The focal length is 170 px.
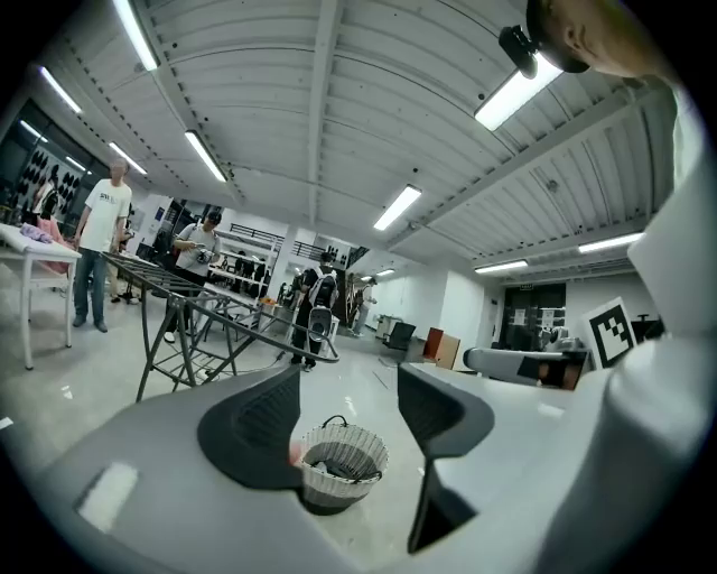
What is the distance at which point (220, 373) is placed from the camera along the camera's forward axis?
134.7 centimetres

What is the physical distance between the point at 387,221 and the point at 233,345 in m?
3.073

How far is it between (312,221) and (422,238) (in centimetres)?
260.3

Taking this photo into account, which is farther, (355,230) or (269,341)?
(355,230)

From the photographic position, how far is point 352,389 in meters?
1.993

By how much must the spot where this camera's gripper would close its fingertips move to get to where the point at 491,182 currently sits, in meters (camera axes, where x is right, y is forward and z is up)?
(1.598, 1.353, 1.226)

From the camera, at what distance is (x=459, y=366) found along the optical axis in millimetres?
3620

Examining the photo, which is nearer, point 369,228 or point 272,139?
point 272,139

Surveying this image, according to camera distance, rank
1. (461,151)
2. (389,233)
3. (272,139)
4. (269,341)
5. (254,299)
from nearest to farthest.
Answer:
(269,341) < (461,151) < (272,139) < (254,299) < (389,233)

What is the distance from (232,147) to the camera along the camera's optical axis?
1.925 meters

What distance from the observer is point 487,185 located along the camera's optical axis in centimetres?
151.3

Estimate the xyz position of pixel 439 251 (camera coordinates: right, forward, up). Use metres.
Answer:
(2.217, 4.006, 0.803)

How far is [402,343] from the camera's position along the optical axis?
11.589 feet

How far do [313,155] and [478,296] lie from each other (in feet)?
15.907

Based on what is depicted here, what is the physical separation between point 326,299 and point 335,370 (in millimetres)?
1227

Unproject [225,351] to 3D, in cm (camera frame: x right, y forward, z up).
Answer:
(-172.3, 188.6, -93.1)

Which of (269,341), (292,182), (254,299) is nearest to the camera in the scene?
(269,341)

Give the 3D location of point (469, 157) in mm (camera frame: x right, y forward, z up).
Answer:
(1321, 1418, 1419)

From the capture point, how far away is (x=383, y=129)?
1.442m

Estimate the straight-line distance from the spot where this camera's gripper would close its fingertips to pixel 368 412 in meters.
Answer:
1.953

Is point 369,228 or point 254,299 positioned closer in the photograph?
point 254,299

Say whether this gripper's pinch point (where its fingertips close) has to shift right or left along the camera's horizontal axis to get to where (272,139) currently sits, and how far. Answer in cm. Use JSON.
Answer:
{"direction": "left", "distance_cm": 111.3}

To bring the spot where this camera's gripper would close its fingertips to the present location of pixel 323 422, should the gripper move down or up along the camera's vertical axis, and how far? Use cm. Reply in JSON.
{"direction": "down", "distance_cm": 116.0}

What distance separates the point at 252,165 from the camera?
7.765 ft

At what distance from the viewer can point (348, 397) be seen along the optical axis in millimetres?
1769

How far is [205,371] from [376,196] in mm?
3327

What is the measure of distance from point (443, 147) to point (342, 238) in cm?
306.9
